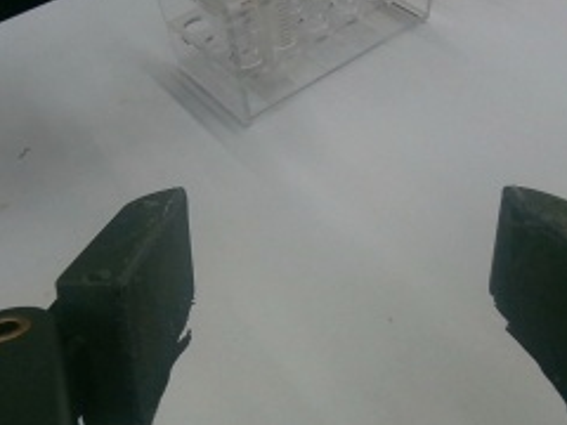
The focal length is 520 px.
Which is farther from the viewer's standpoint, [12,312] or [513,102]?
[513,102]

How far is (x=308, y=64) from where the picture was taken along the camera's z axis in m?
0.33

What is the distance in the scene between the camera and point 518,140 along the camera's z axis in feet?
0.90

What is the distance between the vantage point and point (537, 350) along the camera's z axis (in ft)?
0.28

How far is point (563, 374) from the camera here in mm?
79

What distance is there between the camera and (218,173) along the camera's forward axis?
0.28 meters

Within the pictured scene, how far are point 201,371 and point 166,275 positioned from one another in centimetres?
13.8

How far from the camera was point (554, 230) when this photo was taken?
0.08 m

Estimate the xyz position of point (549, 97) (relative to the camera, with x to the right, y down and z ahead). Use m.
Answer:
(0.155, -0.067, 0.293)

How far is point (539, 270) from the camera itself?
0.09 m

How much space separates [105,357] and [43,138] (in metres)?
0.28

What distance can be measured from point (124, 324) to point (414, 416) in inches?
6.11

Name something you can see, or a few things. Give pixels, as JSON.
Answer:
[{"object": "clear rack", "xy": [303, 17]}]

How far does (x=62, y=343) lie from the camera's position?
7.0 centimetres

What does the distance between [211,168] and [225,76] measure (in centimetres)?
5.6

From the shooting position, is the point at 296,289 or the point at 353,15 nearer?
the point at 296,289

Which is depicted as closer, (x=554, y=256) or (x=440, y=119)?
(x=554, y=256)

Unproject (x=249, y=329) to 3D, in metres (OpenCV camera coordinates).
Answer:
(-0.015, 0.051, 0.224)
